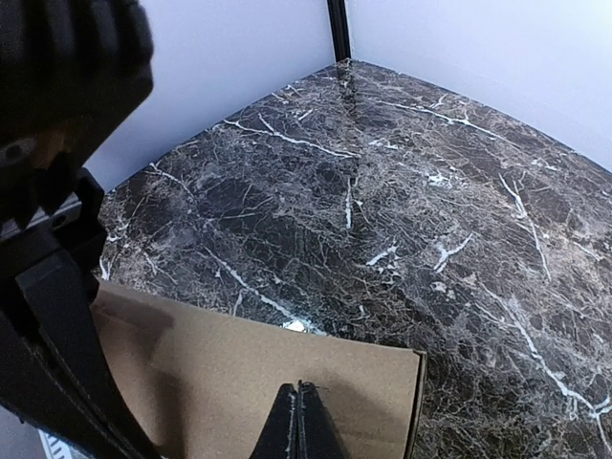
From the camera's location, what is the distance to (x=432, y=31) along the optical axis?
515 mm

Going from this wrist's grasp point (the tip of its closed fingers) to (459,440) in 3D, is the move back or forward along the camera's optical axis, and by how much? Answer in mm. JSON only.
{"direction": "forward", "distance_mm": 115}

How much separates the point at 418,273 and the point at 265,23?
0.570 meters

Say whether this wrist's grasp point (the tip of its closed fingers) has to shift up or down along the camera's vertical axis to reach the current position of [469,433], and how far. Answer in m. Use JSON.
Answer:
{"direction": "down", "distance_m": 0.117}

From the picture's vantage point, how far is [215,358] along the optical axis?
108 mm

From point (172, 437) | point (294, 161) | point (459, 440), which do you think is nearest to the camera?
point (172, 437)

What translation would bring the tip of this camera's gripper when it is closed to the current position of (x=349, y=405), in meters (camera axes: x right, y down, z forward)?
(0.017, 0.004, 0.000)

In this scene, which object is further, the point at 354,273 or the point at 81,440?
the point at 354,273

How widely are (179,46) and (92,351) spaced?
1.899 feet

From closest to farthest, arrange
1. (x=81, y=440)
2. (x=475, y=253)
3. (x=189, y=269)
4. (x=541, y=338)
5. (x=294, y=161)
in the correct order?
(x=81, y=440), (x=541, y=338), (x=475, y=253), (x=189, y=269), (x=294, y=161)

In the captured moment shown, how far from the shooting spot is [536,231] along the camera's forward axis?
1.044ft

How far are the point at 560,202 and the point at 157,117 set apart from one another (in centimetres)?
66.2

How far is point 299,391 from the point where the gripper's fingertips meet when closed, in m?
0.011

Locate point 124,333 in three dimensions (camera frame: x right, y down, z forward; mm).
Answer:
(-70, 42, 116)

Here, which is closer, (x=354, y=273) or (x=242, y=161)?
(x=354, y=273)

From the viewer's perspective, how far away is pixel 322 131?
507mm

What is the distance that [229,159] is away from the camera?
50.5 centimetres

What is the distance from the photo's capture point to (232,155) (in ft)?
1.672

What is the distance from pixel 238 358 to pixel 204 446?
0.111 ft

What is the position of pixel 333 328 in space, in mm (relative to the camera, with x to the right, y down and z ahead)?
(34, 93, 299)

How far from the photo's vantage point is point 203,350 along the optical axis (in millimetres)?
110

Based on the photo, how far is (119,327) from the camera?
118mm

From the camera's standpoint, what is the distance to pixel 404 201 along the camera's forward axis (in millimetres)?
385

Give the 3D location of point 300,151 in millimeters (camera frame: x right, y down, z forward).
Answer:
(6, -118, 483)

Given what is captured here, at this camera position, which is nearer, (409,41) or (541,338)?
(541,338)

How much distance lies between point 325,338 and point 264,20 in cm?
66.5

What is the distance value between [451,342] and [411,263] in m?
0.095
